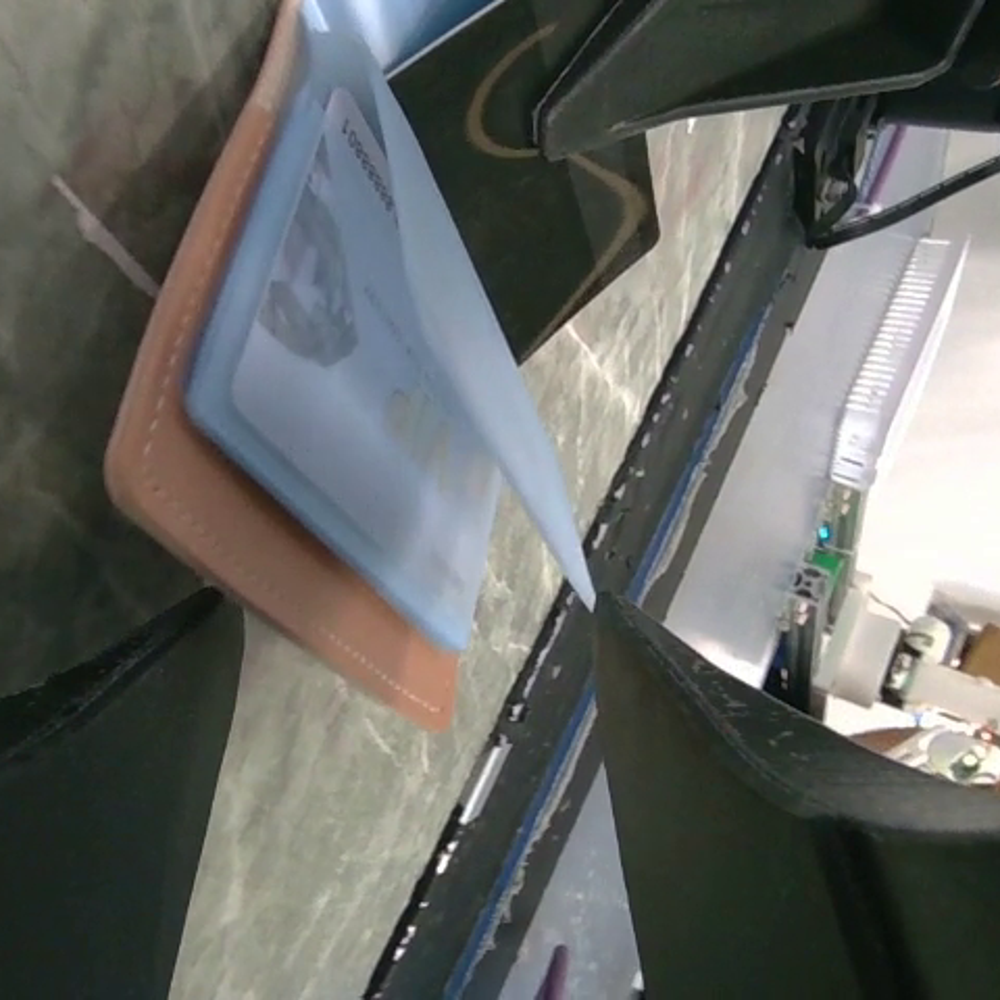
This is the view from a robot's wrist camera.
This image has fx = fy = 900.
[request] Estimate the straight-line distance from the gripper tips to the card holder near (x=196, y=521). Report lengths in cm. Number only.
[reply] 4.7
